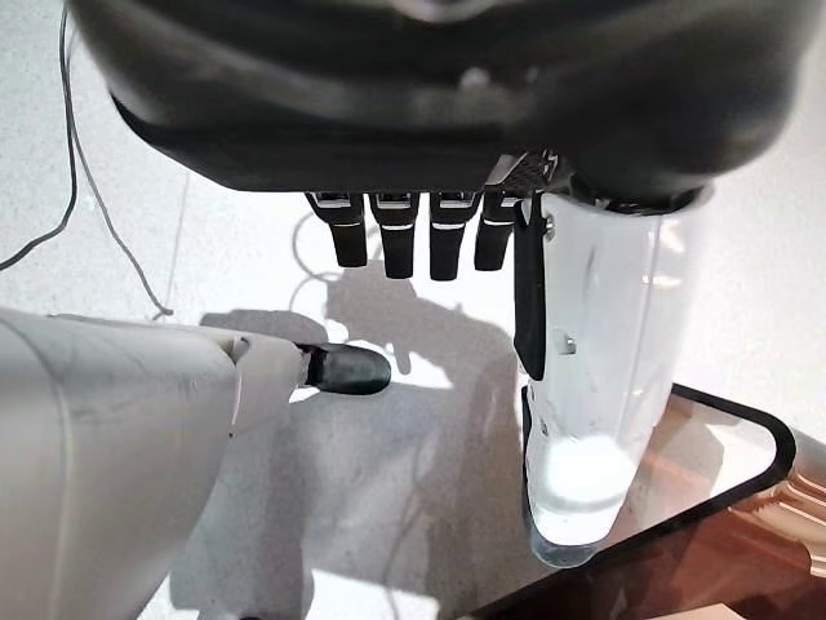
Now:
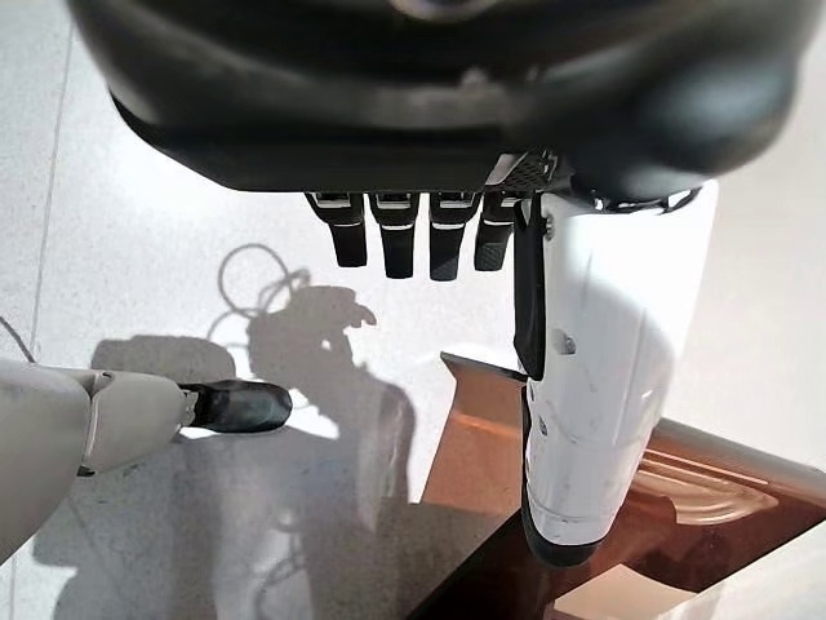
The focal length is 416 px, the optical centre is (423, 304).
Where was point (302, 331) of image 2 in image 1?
[406, 301]
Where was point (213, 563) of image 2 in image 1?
[305, 511]
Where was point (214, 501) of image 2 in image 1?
[311, 454]
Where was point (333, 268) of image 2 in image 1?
hidden
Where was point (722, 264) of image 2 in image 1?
out of view
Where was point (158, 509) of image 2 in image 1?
[262, 452]
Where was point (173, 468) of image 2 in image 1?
[278, 416]
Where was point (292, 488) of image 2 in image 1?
[382, 454]
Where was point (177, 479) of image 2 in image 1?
[281, 427]
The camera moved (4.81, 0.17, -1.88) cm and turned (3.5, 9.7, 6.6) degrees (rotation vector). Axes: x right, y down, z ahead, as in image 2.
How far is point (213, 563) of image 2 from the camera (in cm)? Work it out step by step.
Same point in image 1: (305, 511)
Lens distortion: small
With the camera's turn undone = (305, 511) rotated by (-3.5, -9.7, -6.6) degrees = (248, 576)
Shift in x = 248 − 213 = 35 px
Pixels from centre = 248 − 423 = -175 px
Depth = (focal length × move right − pixels from centre × move ahead) ÷ shift = (416 × 4.81 − (-175) × (-1.88)) ÷ 35 = (2000.96 − 329) ÷ 35 = 1671.96 ÷ 35 = 47.8 cm
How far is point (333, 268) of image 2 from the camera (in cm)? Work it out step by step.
Same point in image 1: hidden, so can't triangulate
Depth ≈ 58.1 cm
